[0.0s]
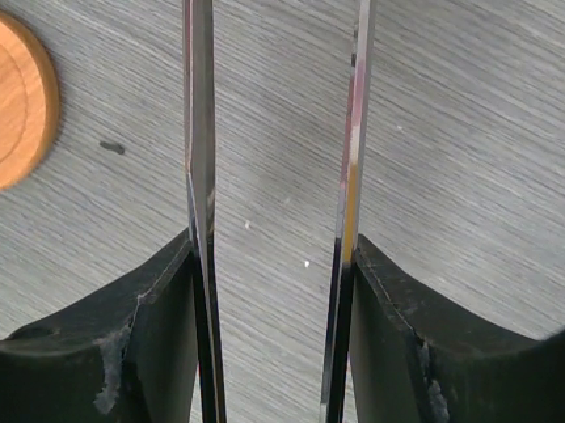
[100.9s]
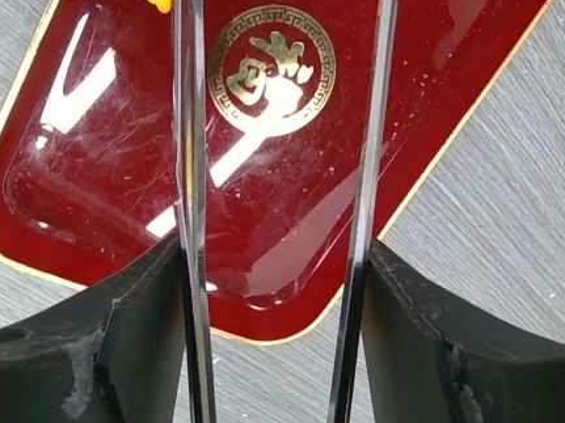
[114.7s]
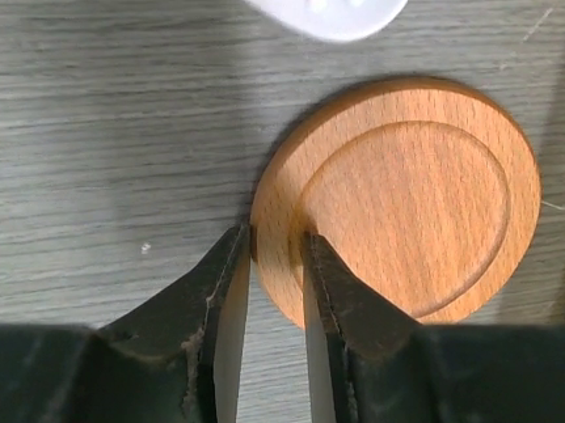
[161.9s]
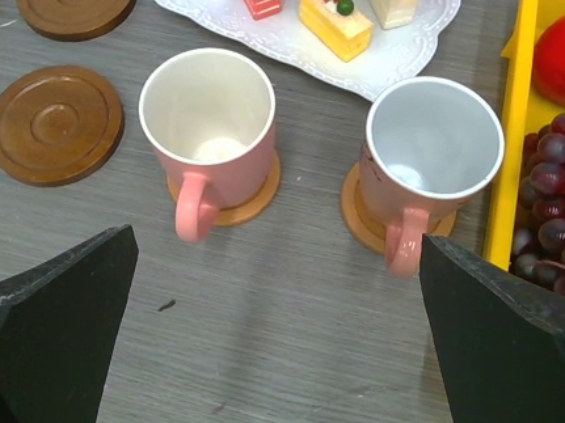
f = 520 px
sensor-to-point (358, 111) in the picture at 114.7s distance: 5.3 inches
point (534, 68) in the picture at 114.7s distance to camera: 5.7 inches
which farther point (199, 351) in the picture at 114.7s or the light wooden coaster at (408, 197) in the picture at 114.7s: the light wooden coaster at (408, 197) in the picture at 114.7s
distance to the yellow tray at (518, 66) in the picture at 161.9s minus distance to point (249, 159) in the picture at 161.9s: 2.7 inches
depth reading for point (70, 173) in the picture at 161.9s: 15.6 inches
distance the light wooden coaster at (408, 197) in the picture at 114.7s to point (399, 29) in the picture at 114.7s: 1.9 inches
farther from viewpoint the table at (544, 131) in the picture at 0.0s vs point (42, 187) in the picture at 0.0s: point (42, 187) in the picture at 0.0s
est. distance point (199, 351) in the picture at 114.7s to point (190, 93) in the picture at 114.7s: 3.1 inches
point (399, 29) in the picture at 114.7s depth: 5.2 inches
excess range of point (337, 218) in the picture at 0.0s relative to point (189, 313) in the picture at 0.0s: 4.6 inches
